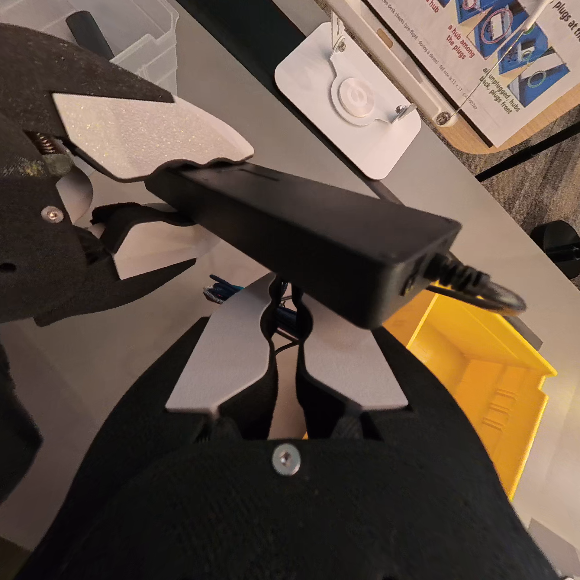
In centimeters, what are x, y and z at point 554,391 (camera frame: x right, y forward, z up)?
(50.0, 46.0, -19.2)

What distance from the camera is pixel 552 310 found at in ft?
1.570

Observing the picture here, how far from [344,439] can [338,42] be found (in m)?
0.499

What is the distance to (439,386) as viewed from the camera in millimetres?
69

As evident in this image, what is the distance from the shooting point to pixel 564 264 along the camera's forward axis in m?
1.475

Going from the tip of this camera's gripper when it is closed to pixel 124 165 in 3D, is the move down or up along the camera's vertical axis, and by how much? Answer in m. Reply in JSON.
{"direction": "up", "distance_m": 0.042}

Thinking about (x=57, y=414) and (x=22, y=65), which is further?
(x=57, y=414)

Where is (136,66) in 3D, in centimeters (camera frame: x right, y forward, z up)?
(-14.0, 22.2, 20.4)

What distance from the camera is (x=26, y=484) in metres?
0.240

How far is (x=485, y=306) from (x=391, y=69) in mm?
283

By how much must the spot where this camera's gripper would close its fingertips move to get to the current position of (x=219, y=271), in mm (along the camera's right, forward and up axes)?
(-88, 164, 17)

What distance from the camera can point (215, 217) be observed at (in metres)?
0.101

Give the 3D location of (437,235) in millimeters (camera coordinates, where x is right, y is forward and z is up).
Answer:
(40, 66, 15)

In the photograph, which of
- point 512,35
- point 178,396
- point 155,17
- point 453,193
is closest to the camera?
point 178,396

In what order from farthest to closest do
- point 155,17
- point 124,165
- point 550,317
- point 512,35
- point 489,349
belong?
1. point 550,317
2. point 489,349
3. point 155,17
4. point 512,35
5. point 124,165

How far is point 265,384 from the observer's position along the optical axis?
0.071 meters

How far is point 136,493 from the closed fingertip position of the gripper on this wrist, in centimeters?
11.3

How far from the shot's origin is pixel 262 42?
0.353m

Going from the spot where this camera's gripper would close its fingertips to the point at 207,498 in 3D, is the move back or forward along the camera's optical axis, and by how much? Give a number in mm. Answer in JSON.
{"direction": "back", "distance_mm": 100}

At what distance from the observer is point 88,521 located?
0.045 m

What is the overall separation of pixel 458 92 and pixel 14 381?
524 millimetres

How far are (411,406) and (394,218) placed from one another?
0.053 m

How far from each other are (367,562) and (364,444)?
0.058 ft

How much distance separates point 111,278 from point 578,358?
2.536 ft

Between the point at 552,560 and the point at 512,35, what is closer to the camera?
the point at 512,35

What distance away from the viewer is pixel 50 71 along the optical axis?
73 mm

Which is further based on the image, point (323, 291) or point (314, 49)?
point (314, 49)
